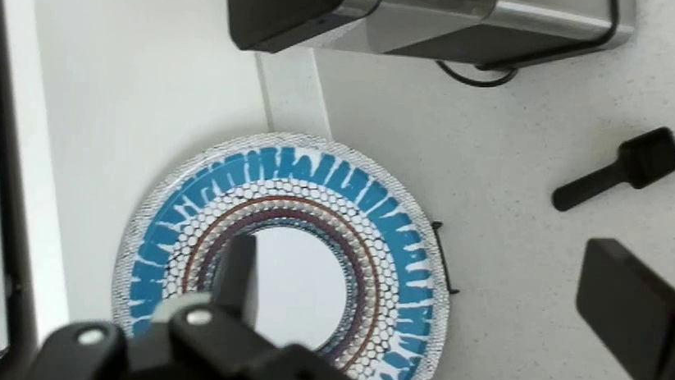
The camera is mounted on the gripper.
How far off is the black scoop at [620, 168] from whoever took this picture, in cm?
59.1
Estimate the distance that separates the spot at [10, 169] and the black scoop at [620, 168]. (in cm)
52.7
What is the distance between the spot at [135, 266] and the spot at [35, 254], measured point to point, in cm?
41.2
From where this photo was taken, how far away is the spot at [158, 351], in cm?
11.2
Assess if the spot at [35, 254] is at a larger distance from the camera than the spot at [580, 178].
No.
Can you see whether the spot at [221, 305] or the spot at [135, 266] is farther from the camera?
spot at [135, 266]
